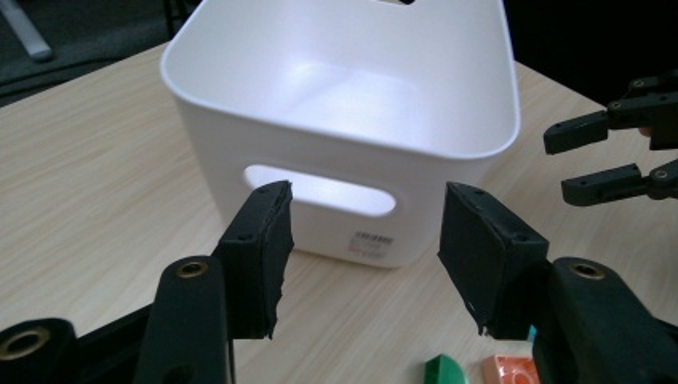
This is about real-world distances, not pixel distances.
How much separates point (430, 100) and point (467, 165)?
0.227 meters

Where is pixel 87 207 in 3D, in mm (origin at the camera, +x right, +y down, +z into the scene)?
(-206, 12, 283)

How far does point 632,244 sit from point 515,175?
11.6cm

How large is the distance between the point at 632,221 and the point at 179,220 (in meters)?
0.415

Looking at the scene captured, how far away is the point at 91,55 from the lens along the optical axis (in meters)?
1.396

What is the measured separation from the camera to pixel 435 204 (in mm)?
196

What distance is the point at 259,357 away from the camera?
23.1 centimetres

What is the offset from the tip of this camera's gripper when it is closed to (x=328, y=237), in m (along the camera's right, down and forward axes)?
(-0.017, 0.024, 0.132)

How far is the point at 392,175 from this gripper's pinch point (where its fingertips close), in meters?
0.071

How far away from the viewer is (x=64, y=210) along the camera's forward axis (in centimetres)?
27.9

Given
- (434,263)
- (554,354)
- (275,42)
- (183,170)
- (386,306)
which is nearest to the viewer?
(554,354)

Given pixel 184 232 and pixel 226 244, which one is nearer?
pixel 226 244

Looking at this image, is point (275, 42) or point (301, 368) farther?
point (275, 42)

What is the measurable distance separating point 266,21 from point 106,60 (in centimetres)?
142.0

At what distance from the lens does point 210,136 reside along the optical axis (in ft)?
0.598

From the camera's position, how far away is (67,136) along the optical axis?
32.3 cm

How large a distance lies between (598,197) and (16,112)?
0.495 m

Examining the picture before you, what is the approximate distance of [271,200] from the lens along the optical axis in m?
0.091

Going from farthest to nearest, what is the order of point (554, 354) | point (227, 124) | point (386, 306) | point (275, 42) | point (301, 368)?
point (275, 42) > point (386, 306) > point (301, 368) > point (227, 124) > point (554, 354)

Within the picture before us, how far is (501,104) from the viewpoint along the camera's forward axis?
0.687ft

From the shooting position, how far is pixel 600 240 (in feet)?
1.028

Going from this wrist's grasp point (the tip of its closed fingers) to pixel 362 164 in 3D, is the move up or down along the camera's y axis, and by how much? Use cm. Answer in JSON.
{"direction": "up", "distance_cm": 2.2}

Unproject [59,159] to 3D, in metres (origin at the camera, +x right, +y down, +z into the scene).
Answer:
(-0.249, -0.030, 0.307)

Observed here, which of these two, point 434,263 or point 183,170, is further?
point 183,170

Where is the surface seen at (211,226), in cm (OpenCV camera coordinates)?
(-10.4, 2.8, 28.3)

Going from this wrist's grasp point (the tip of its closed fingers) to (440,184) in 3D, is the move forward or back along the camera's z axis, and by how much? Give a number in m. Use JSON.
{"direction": "forward", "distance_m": 0.068}

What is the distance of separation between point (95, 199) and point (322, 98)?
23.5 centimetres
